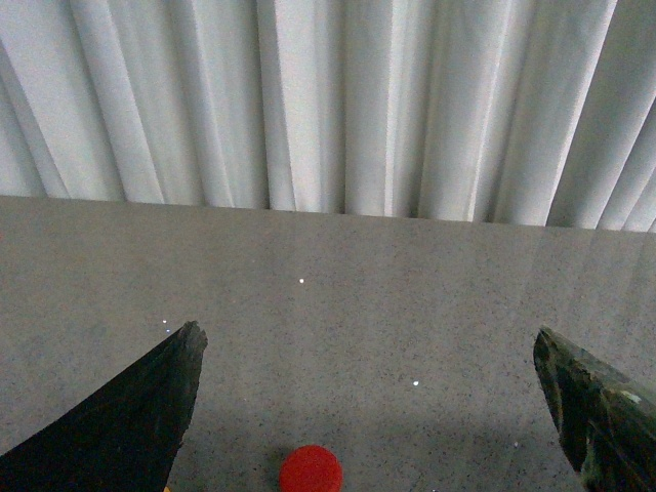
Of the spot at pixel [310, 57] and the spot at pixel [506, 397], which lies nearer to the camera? The spot at pixel [506, 397]
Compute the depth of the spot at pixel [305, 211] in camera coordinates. 72.7 cm
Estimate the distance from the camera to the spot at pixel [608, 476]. 7.6 cm
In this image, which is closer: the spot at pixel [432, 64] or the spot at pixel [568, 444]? The spot at pixel [568, 444]
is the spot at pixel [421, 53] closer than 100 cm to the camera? Yes
